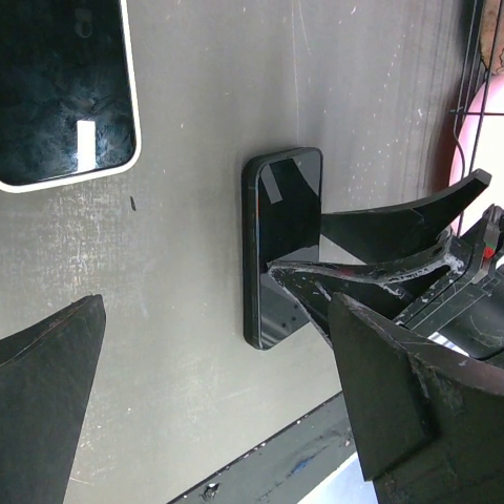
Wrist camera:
[request] how far forward along the gripper's axis is the phone seen at column 42, row 72 relative to the finger tips
[reply] 8.3 centimeters.
[request] Could you tell me how far to the left or right the phone seen at column 42, row 72 is from the fingers?
[reply] Best guess: 7.2 centimeters to the left.
